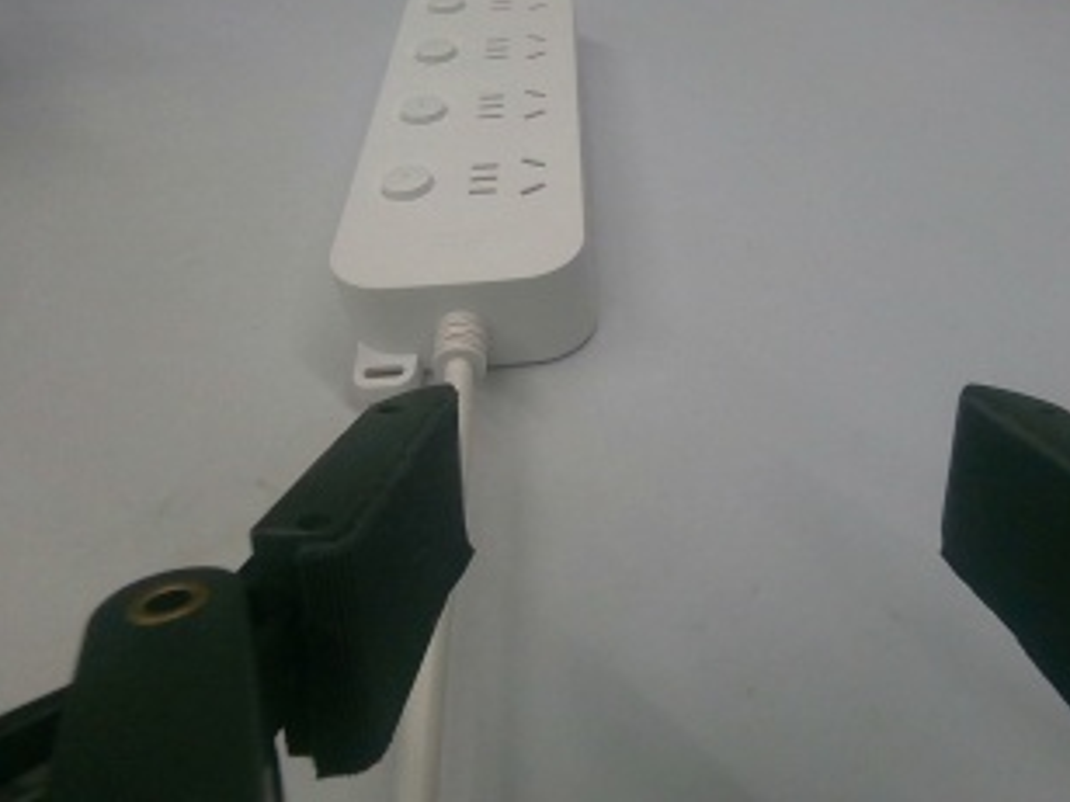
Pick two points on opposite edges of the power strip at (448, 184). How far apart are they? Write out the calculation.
Real size: about 6.7 cm
Edges: (351, 191), (583, 175)
Size in the image = sqrt((583 - 351)^2 + (191 - 175)^2) = 233 px
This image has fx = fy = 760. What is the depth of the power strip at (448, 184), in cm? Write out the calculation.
Distance = focal length * real size / size in the image = 760 * 6.7 / 233 = 21.9 cm
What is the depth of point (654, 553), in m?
0.17
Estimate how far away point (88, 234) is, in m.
0.26
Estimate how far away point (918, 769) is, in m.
0.14
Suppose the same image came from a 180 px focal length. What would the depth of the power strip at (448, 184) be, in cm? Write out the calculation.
Distance = focal length * real size / size in the image = 180 * 6.7 / 233 = 5.2 cm
